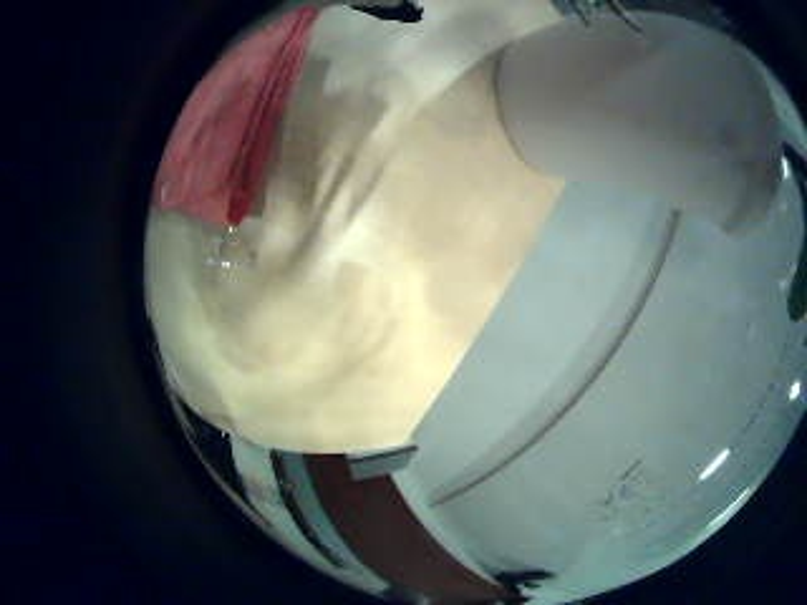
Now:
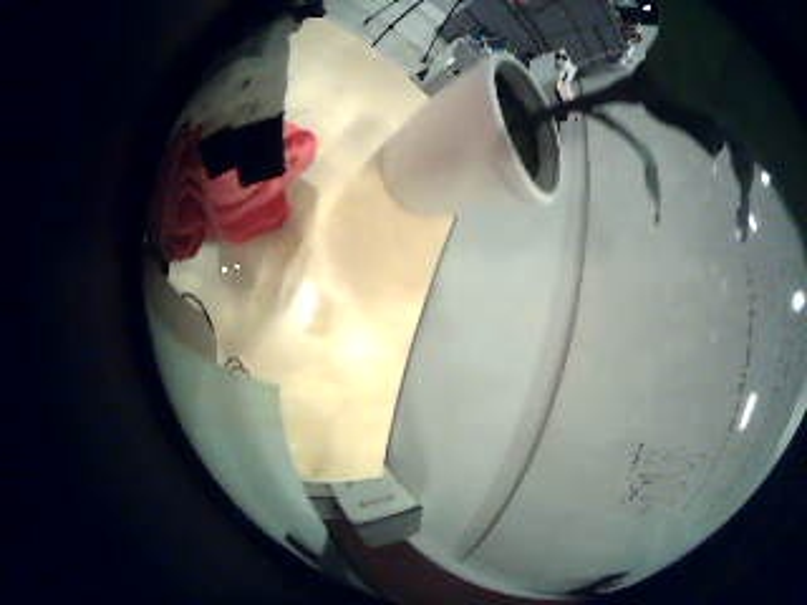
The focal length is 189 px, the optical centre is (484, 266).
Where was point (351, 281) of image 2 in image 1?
[427, 256]
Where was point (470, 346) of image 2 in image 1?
[513, 311]
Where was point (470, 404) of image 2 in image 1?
[497, 367]
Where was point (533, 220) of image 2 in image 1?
[618, 194]
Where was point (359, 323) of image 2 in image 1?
[428, 312]
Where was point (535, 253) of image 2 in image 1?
[613, 233]
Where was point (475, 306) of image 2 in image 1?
[529, 270]
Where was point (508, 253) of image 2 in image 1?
[581, 222]
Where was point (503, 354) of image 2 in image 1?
[547, 330]
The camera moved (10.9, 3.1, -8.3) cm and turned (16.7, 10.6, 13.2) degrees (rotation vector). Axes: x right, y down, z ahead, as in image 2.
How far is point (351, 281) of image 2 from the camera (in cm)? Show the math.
Same point in image 1: (427, 256)
Lens distortion: too large to triangulate
Depth by eye ≈ 22.9 cm
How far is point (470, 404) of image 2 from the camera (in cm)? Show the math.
Same point in image 1: (497, 367)
Lens distortion: too large to triangulate
Depth by eye ≈ 65.9 cm
